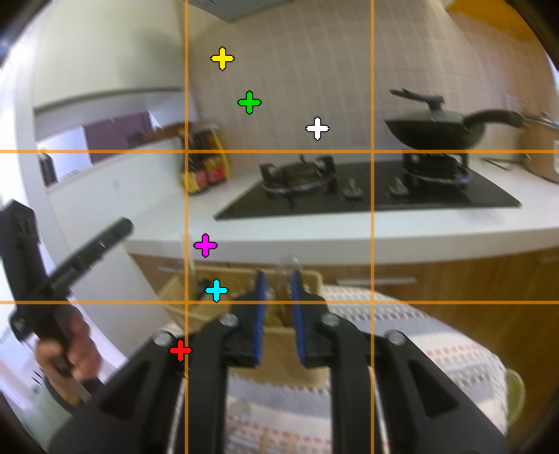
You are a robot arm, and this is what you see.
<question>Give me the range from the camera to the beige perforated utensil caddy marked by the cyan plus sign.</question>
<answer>10.0 inches</answer>
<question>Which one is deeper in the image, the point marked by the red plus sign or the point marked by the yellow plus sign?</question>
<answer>the point marked by the yellow plus sign</answer>
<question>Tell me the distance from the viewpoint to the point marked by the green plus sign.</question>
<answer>31.7 inches</answer>
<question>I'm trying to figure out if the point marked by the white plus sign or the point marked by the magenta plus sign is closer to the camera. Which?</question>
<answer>the point marked by the magenta plus sign</answer>
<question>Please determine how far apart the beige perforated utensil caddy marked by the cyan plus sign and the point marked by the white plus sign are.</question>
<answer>29.3 inches</answer>
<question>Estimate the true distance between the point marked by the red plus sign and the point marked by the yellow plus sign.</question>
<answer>41.9 inches</answer>
